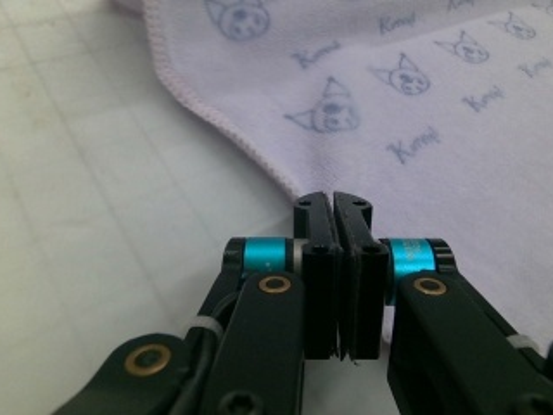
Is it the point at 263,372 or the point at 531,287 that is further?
the point at 531,287

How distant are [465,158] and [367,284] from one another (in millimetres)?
115

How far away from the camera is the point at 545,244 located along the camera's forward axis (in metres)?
0.143

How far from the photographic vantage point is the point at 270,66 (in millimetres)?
160

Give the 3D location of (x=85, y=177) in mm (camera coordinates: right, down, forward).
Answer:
(-58, -9, 115)

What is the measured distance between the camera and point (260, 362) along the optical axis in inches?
2.10

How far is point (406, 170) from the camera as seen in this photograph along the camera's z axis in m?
0.143

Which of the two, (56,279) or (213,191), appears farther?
(213,191)

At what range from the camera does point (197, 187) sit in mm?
120

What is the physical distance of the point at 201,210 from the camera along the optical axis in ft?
0.381

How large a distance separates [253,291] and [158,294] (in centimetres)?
4.1

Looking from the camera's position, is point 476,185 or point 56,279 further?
point 476,185

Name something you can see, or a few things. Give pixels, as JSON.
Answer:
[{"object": "towel", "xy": [446, 130]}]

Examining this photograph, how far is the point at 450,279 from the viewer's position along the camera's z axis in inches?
2.82

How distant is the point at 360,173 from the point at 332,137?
19 millimetres

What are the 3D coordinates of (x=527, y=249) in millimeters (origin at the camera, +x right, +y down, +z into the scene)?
(95, 16, 138)

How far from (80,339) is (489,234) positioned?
0.136 meters

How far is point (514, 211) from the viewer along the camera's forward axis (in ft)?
0.498
